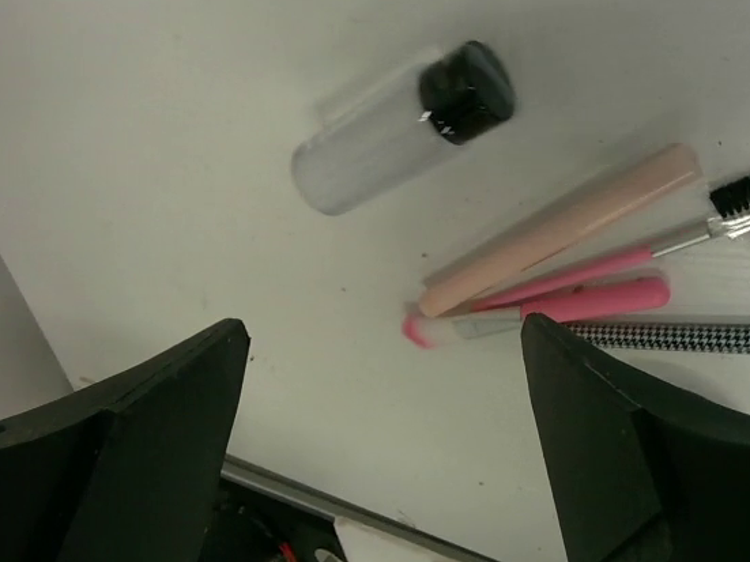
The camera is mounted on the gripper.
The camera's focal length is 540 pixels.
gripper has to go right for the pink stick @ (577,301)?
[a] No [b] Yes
[b] Yes
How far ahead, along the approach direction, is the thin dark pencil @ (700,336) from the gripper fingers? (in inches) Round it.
1 inch
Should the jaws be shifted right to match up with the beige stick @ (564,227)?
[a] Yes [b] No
[a] Yes
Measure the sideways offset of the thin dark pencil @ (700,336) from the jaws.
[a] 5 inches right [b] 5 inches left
[a] 5 inches right
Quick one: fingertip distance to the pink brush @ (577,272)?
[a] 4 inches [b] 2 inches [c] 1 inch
[a] 4 inches
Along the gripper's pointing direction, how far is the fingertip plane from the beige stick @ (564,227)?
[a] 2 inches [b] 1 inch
[a] 2 inches
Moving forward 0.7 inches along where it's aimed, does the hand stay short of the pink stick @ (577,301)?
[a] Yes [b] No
[a] Yes
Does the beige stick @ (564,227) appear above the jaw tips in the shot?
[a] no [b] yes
[b] yes
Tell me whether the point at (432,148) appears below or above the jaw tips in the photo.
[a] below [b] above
[b] above
